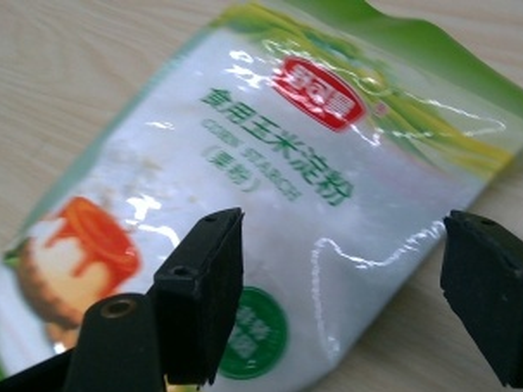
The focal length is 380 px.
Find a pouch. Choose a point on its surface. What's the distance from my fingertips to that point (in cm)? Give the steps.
Where the fingertips would meet: at (336, 229), depth ≈ 11.2 cm
Pouch: at (287, 199), depth ≈ 12.6 cm
Ahead = object depth - fingertip depth = 12.6 - 11.2 = 1.4 cm
Right of the fingertips ≈ -1.5 cm
Down from the fingertips ≈ -0.9 cm
Straight-line distance = √(ahead² + right² + down²) = √(1.4² + (-1.5)² + (-0.9)²) = 2.2 cm
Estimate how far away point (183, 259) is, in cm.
7.2
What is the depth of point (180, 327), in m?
0.067
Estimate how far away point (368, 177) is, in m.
0.132
